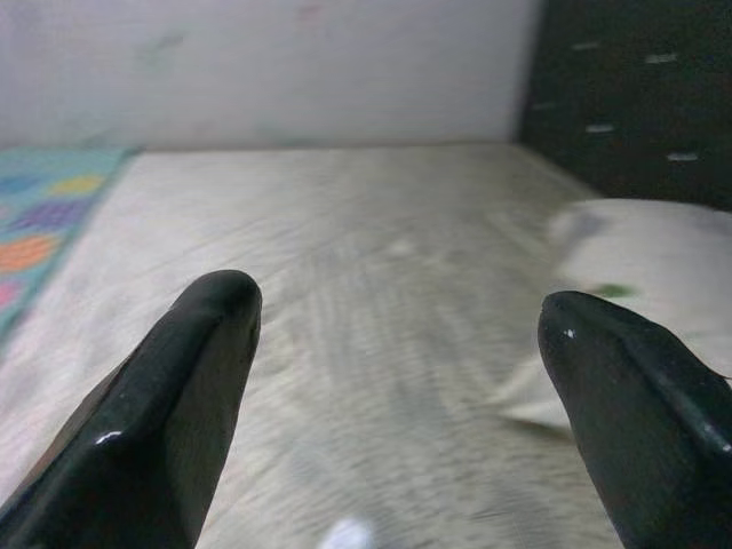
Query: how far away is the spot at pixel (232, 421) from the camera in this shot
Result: About 8.9 cm.
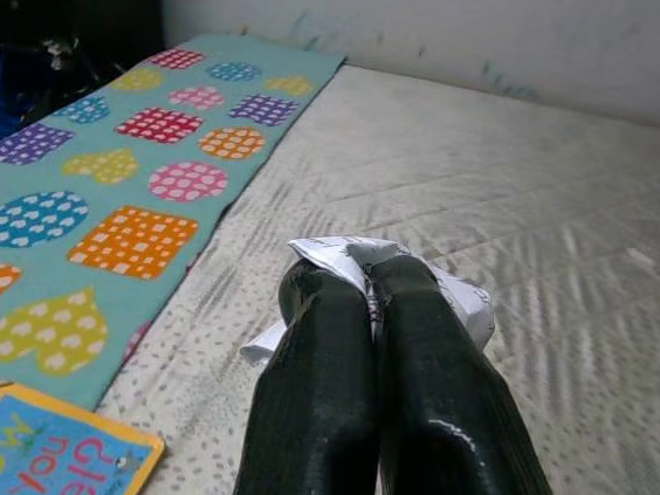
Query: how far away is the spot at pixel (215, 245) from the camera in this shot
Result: About 68.7 cm.
